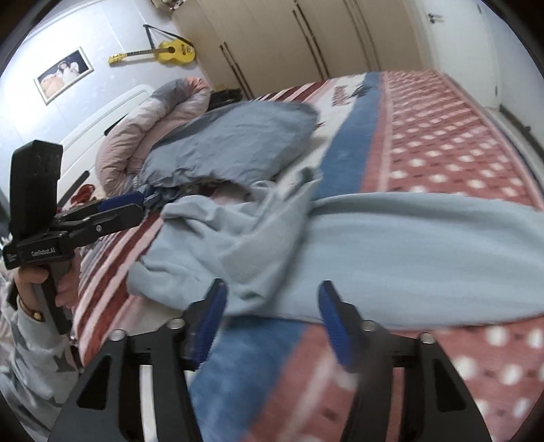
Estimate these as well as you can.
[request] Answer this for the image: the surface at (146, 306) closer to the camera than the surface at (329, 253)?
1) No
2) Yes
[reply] 1)
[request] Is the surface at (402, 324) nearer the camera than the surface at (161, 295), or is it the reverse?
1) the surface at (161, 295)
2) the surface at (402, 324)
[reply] 2)
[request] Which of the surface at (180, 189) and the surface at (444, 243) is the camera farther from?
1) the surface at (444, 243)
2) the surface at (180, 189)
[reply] 2)
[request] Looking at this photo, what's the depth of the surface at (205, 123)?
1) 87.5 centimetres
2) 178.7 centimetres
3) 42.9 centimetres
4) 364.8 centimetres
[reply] 3)
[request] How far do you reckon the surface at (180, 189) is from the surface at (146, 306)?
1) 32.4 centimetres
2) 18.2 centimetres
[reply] 1)
